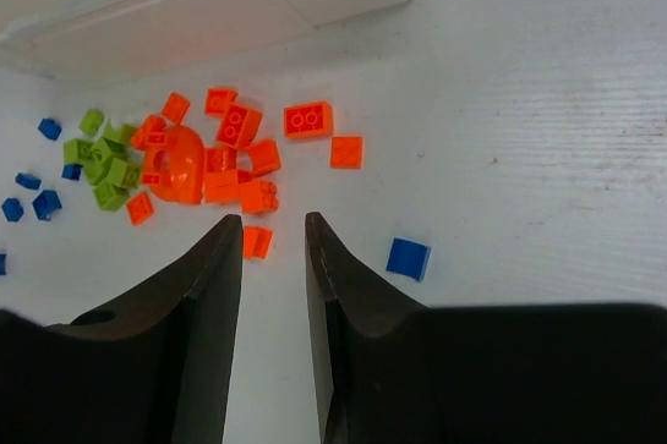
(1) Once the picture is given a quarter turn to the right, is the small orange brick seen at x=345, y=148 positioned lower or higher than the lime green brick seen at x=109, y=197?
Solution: lower
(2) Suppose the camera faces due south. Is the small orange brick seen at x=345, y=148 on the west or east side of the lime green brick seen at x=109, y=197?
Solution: west
